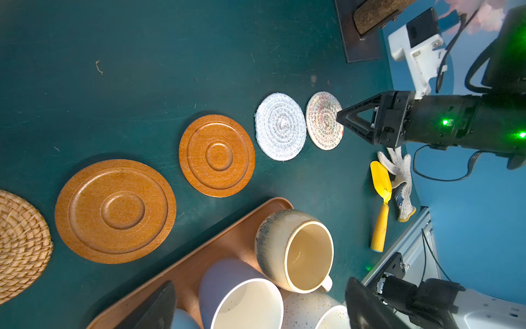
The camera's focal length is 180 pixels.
Gripper needs to go left or right to reach the woven rattan coaster at (326, 130)? Use a full sentence.
Relative to the gripper, the woven rattan coaster at (326, 130) is on the right.
Forward gap along the tool axis between gripper tips and the woven rattan coaster at (326, 130)? Use a full sentence.
The forward distance from the fingertips along the approach axis to the woven rattan coaster at (326, 130) is 295 millimetres.
Are the gripper fingertips closer than 100 millimetres to the bare wood coaster at (216, 147)?
no
